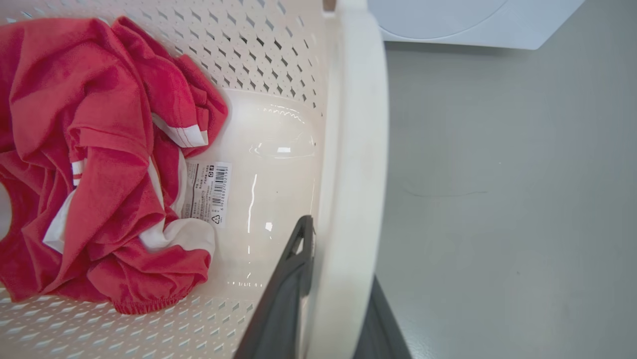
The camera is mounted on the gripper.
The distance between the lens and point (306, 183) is 7.8 inches.
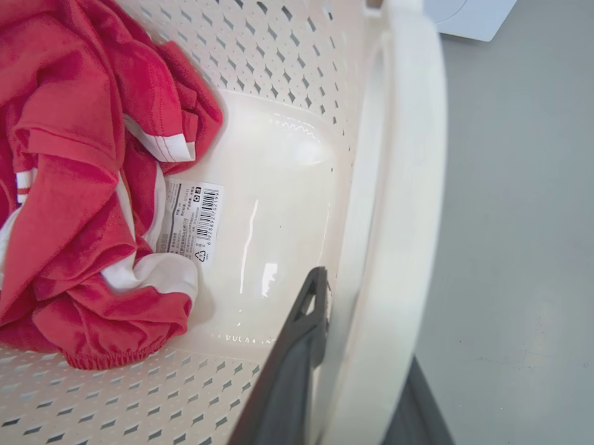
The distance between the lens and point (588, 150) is 6.5 inches.
